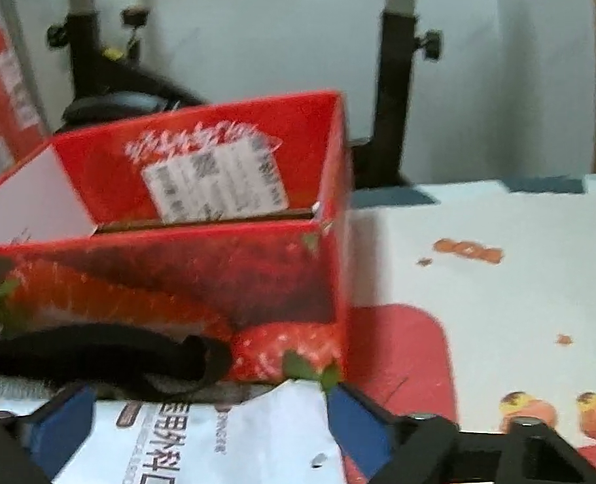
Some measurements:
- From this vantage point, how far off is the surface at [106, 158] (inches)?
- In this image, the depth of the surface at [106, 158] is roughly 17.9 in.
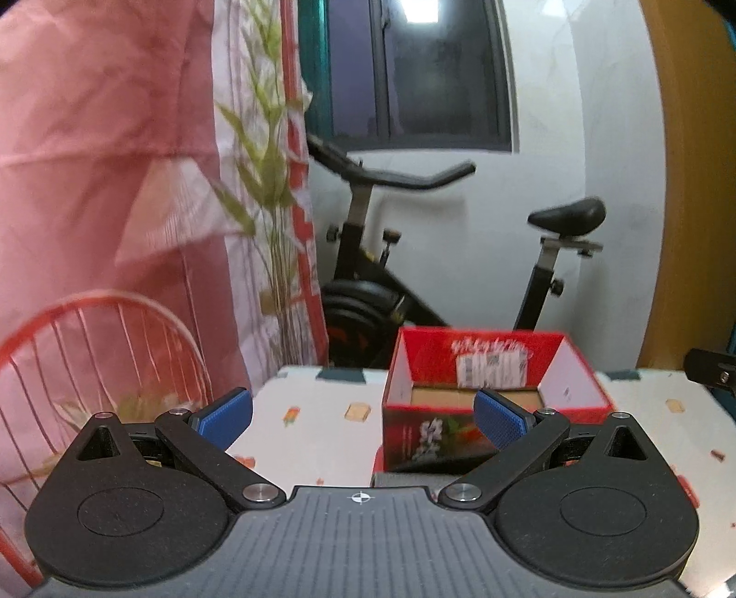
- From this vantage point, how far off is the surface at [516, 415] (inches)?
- In this image, the depth of the surface at [516, 415] is roughly 3.9 in.
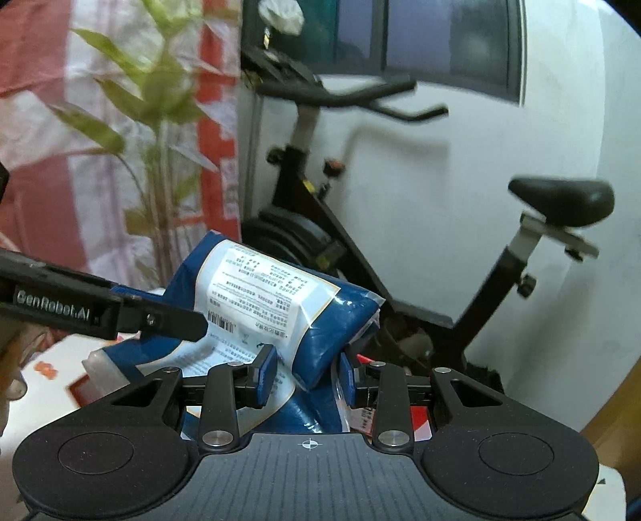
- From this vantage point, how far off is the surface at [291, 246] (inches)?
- In this image, the depth of the surface at [291, 246] is roughly 31.8 in.
